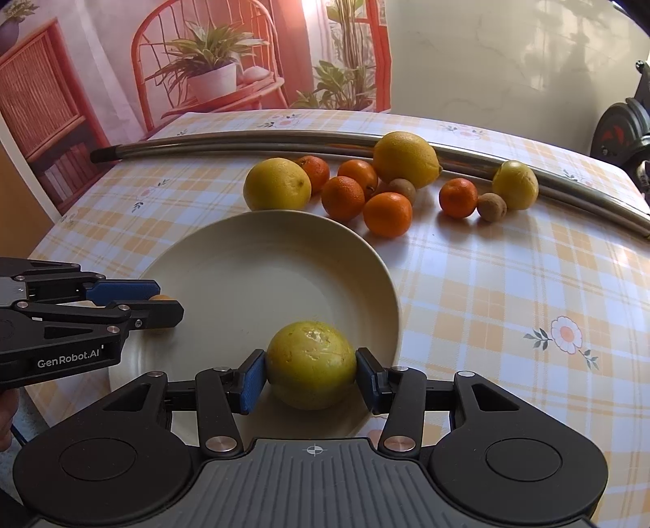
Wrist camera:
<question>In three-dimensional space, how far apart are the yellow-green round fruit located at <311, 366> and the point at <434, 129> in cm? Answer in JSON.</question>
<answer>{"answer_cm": 38.5}</answer>
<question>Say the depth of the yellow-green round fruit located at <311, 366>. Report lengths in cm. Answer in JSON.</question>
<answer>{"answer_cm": 11.8}</answer>
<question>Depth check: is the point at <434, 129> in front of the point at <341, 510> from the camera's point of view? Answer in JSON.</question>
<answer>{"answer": false}</answer>
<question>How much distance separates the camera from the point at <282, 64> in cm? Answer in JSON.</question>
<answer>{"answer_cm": 72.3}</answer>
